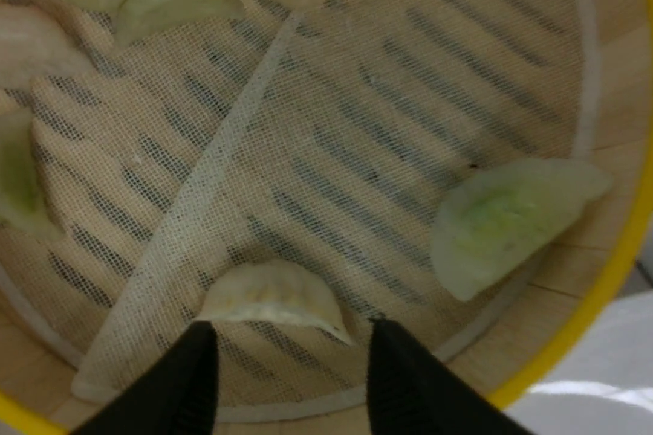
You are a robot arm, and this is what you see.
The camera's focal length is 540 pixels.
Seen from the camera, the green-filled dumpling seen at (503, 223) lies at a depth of 0.176 m.
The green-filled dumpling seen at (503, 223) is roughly 0.032 m across.
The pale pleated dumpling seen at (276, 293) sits 0.182 m from the camera.
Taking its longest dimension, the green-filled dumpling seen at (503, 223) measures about 0.056 m.
